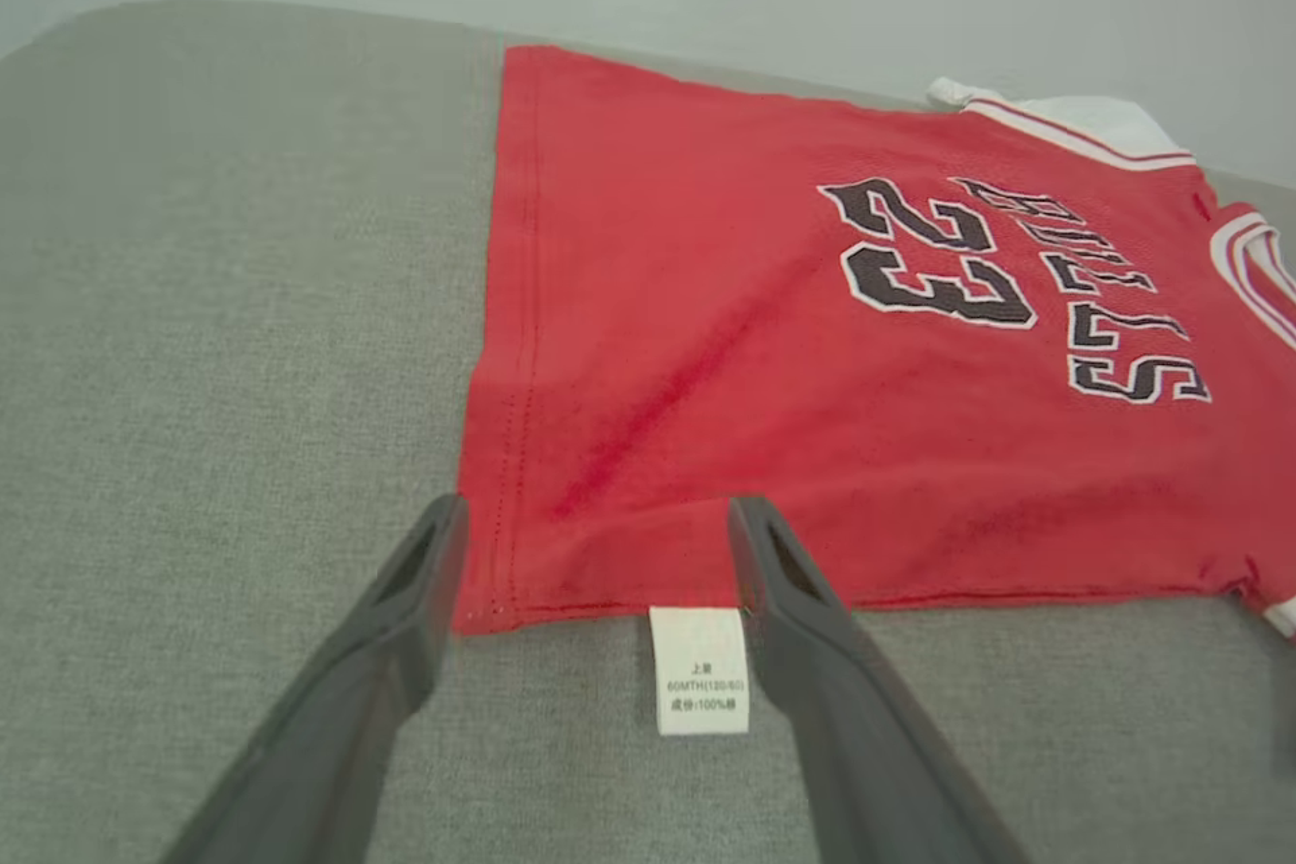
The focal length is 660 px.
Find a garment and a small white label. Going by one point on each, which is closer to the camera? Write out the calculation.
Garment: pixel (931, 325), depth ≈ 24.1 cm
Small white label: pixel (697, 649), depth ≈ 16.5 cm
Compare the depths: 16.5 < 24.1
Closer: small white label
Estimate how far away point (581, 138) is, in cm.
28.9
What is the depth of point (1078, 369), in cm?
24.1
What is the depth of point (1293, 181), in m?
0.614
